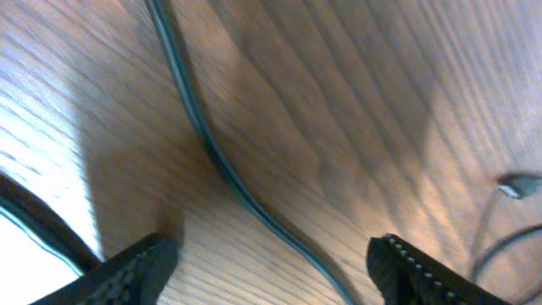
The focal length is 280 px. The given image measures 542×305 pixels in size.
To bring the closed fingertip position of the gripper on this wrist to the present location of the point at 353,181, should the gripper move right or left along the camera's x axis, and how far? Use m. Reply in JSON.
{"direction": "right", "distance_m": 0.037}

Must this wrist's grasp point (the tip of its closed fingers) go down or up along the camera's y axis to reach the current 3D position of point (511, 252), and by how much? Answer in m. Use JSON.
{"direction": "down", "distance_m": 0.036}

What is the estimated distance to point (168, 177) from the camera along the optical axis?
0.300ft

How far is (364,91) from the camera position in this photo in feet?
0.366

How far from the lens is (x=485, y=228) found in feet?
0.565

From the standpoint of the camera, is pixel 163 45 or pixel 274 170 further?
pixel 274 170

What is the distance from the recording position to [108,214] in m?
0.088

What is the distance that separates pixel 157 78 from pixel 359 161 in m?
0.086

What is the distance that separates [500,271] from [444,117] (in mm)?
143

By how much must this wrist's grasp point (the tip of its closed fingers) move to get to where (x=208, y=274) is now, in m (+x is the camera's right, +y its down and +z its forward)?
(-0.024, 0.014, 0.012)

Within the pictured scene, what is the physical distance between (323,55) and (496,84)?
4.14 inches

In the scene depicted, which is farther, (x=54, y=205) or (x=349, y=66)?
(x=349, y=66)

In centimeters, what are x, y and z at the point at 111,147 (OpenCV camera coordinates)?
(-4.9, -0.2, 8.3)

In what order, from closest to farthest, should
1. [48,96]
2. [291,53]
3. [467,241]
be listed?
[48,96], [291,53], [467,241]

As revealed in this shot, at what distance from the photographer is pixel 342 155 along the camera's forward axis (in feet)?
0.380

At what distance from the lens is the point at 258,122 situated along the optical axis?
0.098 metres

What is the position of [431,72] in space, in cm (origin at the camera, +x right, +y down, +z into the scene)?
(7.1, -3.6, 12.2)

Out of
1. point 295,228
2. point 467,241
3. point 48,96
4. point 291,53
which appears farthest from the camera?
point 467,241

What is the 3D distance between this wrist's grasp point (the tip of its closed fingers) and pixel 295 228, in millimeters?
24

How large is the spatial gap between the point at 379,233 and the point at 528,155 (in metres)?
0.117

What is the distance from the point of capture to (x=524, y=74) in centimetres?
14.7

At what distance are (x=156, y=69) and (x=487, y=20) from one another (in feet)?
0.480

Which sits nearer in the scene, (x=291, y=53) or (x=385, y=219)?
(x=291, y=53)

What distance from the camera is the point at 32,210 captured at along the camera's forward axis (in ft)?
0.262

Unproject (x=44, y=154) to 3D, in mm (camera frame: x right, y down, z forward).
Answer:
(-65, 0, 77)

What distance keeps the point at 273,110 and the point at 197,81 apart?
1.10 inches

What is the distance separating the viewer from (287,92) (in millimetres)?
99
